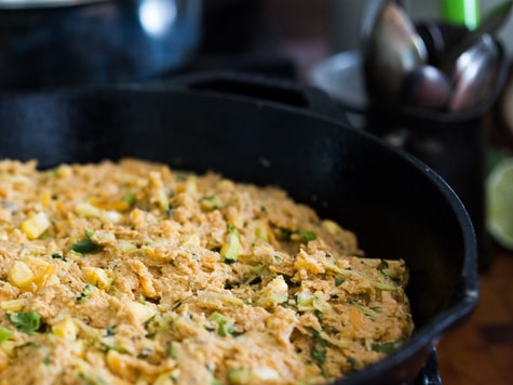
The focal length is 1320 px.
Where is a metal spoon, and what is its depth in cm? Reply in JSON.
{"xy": [475, 75], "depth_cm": 81.7}
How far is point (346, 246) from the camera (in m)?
0.687
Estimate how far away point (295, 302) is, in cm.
62.1
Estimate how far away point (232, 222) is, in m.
0.688
